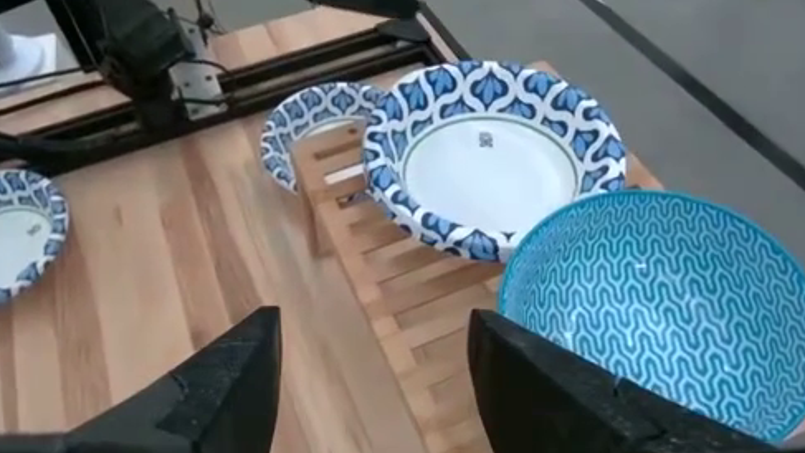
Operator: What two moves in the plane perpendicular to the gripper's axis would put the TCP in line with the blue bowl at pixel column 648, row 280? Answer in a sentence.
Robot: You'd move 138 mm right and 49 mm down.
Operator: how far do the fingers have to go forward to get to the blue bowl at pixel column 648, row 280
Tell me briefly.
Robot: 129 mm in the pointing direction.
